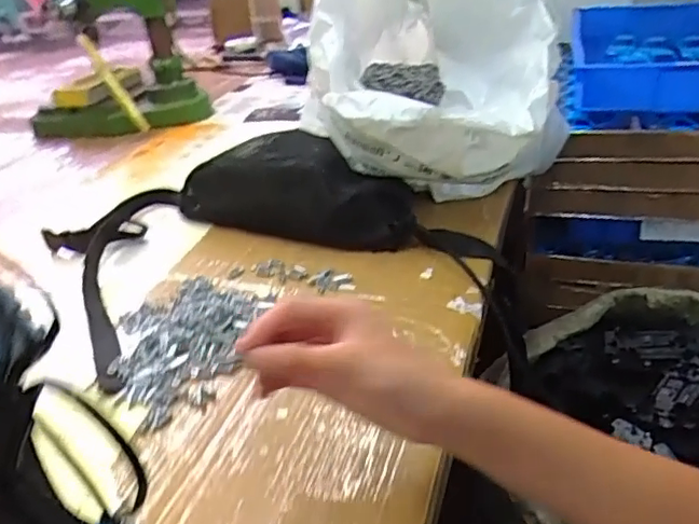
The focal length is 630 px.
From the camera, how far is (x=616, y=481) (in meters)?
0.368

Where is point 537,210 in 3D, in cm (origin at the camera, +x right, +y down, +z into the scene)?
(31.5, -8.6, 105.5)

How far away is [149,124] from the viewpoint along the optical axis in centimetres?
106.0

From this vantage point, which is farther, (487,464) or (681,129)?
(681,129)

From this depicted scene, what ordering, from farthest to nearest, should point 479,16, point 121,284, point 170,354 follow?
1. point 479,16
2. point 121,284
3. point 170,354

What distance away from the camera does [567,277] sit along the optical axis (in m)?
1.112

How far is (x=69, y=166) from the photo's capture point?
1018 mm

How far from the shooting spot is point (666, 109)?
3.303ft

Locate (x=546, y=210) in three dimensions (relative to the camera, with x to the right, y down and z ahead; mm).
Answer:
(331, -86, 1058)

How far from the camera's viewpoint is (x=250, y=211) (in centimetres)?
69.4

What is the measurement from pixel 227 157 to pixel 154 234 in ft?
0.398

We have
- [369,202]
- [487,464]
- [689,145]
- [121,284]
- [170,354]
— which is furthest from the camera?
[689,145]

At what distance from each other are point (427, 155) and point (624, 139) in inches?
20.74

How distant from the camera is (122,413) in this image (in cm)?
46.6

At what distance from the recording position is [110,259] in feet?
2.296

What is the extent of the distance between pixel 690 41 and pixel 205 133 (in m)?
0.993

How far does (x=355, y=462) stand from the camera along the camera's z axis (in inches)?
16.21

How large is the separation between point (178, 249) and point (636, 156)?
72.5 centimetres

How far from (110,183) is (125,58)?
0.336 metres

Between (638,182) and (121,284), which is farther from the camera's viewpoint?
(638,182)

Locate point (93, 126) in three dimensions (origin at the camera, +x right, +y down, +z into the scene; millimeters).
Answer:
(-473, -250, 1162)

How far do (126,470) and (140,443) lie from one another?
2.8 centimetres

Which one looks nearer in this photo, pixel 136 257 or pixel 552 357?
pixel 136 257
